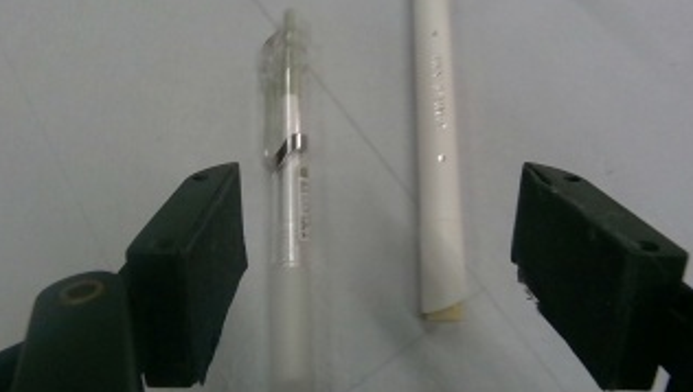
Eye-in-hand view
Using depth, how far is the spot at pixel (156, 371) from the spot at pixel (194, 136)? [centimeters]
10.7 cm

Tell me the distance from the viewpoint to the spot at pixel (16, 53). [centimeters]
17.5 cm

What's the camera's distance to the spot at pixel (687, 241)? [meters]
0.154 m

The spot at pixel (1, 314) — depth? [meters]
0.144 m

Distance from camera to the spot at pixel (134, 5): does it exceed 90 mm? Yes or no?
yes

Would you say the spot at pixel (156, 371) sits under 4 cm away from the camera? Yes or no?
no

